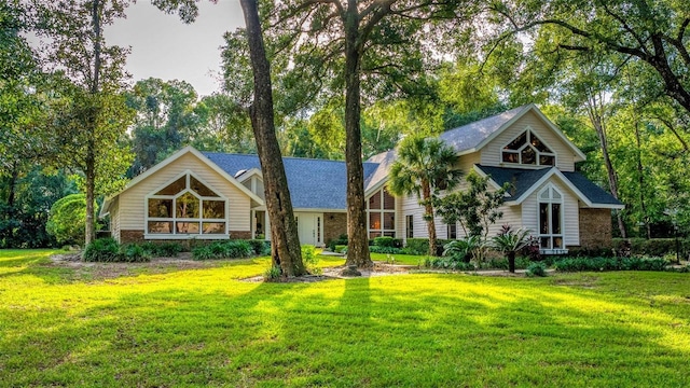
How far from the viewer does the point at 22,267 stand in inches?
561

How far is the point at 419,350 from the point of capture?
196 inches

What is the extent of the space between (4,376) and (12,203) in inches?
1327

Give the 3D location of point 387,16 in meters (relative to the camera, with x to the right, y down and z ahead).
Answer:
(1.42, -5.93, 15.93)

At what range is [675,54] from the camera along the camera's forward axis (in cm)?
1616

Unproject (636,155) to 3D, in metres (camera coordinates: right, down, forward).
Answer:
(16.95, -2.22, 27.67)

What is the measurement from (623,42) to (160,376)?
646 inches

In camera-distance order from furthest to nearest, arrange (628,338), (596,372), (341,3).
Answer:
(341,3) > (628,338) > (596,372)

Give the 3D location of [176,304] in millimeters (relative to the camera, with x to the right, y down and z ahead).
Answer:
(-2643, 1731, 7457)

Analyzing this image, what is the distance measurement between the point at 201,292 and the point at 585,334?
20.8 ft

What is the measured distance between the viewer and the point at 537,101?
17781mm

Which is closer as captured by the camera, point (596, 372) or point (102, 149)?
point (596, 372)

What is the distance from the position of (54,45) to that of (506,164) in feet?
59.9

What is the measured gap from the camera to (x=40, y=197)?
3284 cm

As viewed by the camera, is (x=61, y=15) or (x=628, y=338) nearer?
(x=628, y=338)

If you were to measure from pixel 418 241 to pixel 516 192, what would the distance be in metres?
6.35

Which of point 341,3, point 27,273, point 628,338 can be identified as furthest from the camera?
point 341,3

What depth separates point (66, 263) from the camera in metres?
15.7

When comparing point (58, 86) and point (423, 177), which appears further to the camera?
point (423, 177)

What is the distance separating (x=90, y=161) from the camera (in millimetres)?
17797

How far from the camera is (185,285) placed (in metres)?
9.94

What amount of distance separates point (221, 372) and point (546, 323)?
167 inches

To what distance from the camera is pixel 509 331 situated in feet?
19.2
